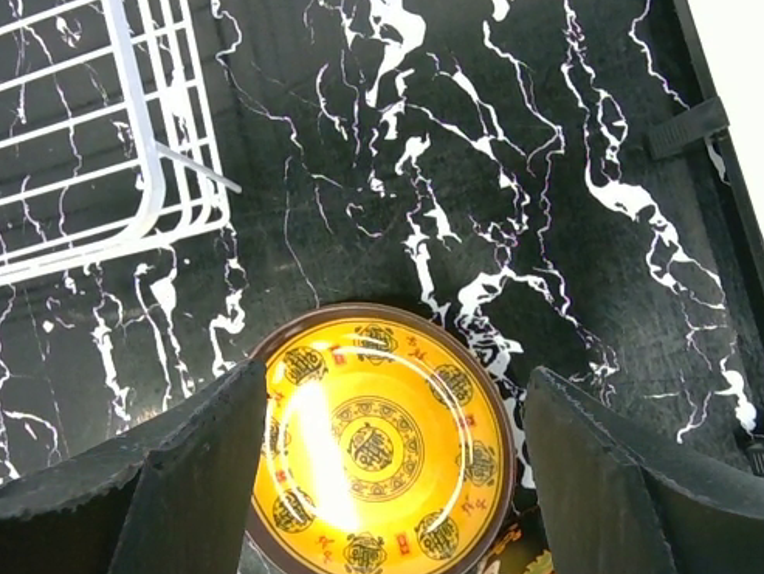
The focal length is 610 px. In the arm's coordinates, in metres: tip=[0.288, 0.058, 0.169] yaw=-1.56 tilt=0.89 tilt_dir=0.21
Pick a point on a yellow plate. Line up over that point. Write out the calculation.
Yellow plate: pixel (385, 475)
Going straight down, the gripper lands at: (463, 342)
Offset right in the picture ≈ -0.043 m
Offset up in the picture ≈ -0.071 m
Picture right, in the arm's axes = (cos(yaw), sin(yaw)) = (cos(-1.56), sin(-1.56)) = (0.011, -1.000)
Picture up, in the arm's axes = (-sin(yaw), cos(yaw)) = (1.000, 0.011)
Move = offset right × picture right + offset up × picture up = -0.043 × (0.011, -1.000) + (-0.071) × (1.000, 0.011) = (-0.071, 0.042) m
Goal = tip + move = (0.288, 0.058) + (-0.071, 0.042) = (0.217, 0.100) m
Length of the move = √((-0.071)² + 0.042²) = 0.082 m
Lined up before the move (within 0.02 m)? 0.082 ≥ 0.02, so no
